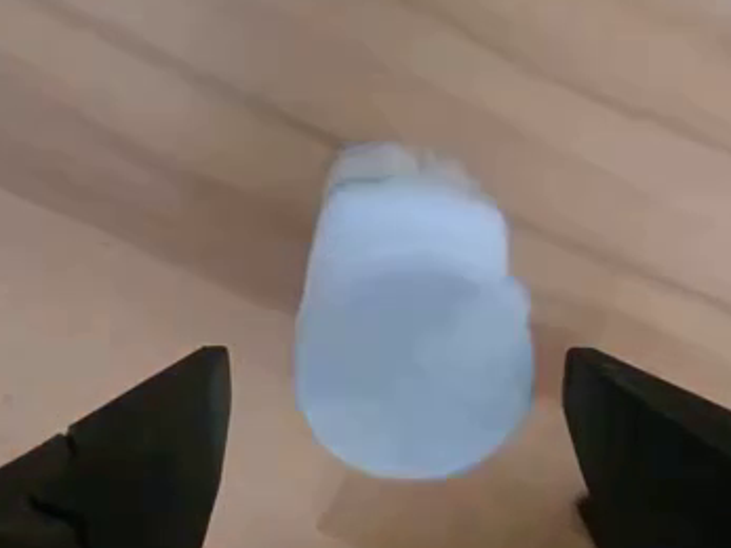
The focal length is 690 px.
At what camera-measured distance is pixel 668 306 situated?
20.0cm

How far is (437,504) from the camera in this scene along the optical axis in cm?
21.9

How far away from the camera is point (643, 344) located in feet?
0.67

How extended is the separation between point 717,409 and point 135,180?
5.95 inches

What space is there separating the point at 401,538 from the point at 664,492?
15.6cm

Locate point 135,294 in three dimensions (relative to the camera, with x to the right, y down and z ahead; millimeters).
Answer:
(-66, 6, 194)

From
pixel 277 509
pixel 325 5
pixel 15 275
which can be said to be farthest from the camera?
pixel 277 509

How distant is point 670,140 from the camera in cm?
18.5

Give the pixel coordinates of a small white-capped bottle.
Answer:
(413, 346)

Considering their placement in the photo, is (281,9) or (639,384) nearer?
(639,384)

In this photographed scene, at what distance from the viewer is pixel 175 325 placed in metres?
0.20

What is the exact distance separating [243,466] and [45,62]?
13.0cm

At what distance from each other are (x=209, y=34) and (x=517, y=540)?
0.18 m

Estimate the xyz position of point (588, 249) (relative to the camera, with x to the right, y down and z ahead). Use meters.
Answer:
(0.062, -0.007, 0.194)

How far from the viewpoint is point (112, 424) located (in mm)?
75

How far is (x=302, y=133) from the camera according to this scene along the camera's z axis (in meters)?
0.18

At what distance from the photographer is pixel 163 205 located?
0.612 feet
